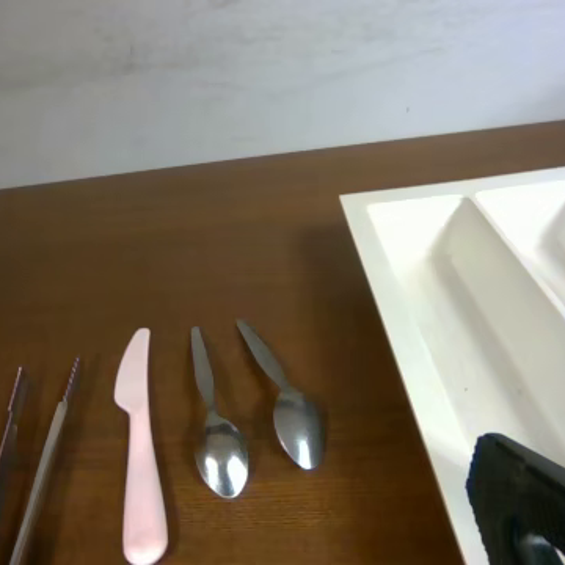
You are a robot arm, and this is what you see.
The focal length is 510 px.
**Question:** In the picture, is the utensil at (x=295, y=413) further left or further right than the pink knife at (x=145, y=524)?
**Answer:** Right

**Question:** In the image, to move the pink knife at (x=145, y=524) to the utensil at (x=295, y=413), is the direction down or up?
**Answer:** Up

